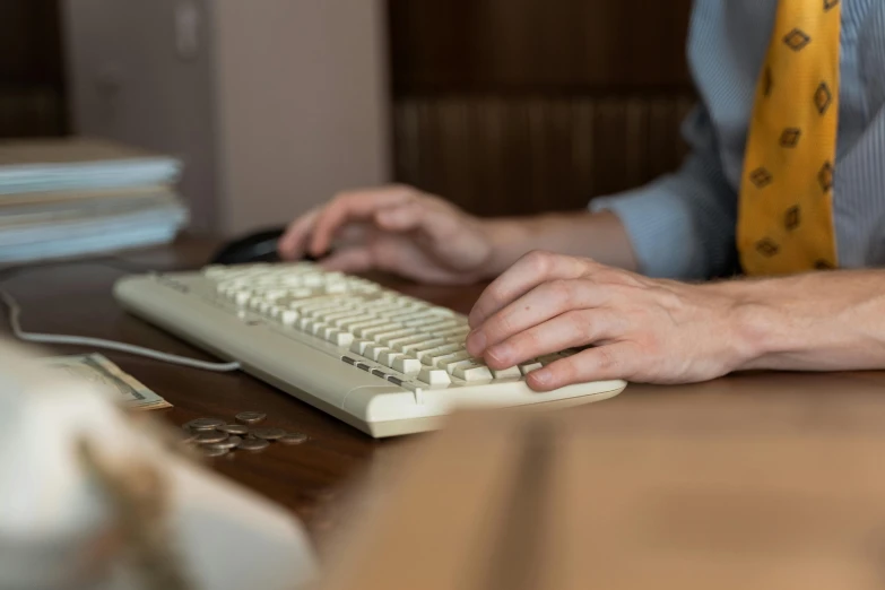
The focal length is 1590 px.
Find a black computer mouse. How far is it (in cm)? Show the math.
Location: (252, 249)
Edges: (211, 258), (315, 258)
Size in the image = 315 - 211 = 104 px
True size ≈ 10.1 cm
Depth = focal length × true size / size in the image = 1590 × 10.1 / 104 = 154.4 cm
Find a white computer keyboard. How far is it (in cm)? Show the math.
Location: (340, 344)
Edges: (119, 285), (616, 393)
Size in the image = √((616 - 119)² + (393 - 285)²) = 509 px
True size ≈ 35.7 cm
Depth = focal length × true size / size in the image = 1590 × 35.7 / 509 = 111.5 cm
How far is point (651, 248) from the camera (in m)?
1.527
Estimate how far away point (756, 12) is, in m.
1.387
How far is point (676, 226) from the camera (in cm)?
153.3
